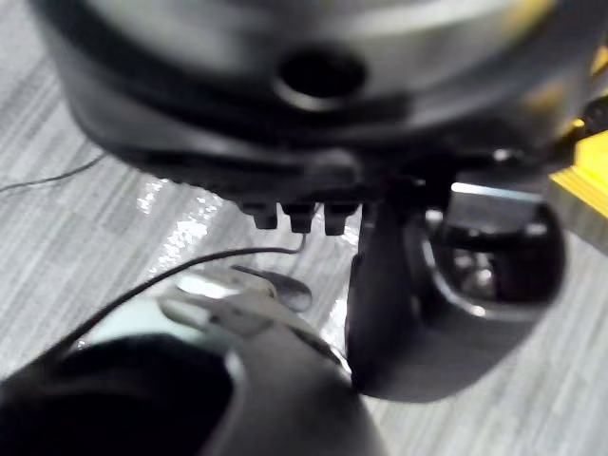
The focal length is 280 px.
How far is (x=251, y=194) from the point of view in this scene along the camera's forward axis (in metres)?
0.07

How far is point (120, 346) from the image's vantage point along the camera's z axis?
88 millimetres

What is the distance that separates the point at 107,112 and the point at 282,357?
3.19 inches

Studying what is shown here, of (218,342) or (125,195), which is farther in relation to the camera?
(125,195)

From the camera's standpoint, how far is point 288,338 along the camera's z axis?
0.11 metres

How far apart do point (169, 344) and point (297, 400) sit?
45 mm

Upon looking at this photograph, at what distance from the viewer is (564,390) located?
0.69m

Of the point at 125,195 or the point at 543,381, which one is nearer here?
the point at 125,195

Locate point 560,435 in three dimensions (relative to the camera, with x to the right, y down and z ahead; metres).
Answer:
(0.615, 0.483, 0.700)

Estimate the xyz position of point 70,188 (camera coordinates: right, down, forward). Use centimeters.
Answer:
(-48.3, -10.9, 55.5)

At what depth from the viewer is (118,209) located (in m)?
0.56

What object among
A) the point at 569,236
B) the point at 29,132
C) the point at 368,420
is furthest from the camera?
the point at 569,236

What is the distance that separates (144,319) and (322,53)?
10.6 cm

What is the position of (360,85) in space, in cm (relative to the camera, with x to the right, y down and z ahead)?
(0.6, -2.2, 3.9)

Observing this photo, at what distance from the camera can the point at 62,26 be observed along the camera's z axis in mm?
36

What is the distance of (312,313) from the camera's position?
0.60 metres

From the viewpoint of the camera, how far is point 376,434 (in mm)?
102

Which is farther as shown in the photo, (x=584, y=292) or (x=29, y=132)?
(x=584, y=292)

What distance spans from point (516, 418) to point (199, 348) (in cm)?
87.7

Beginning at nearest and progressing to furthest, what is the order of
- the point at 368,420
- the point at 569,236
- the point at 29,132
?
the point at 368,420, the point at 29,132, the point at 569,236

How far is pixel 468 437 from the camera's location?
26.33 inches

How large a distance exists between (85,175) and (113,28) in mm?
684

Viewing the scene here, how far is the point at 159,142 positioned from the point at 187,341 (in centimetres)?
6.7
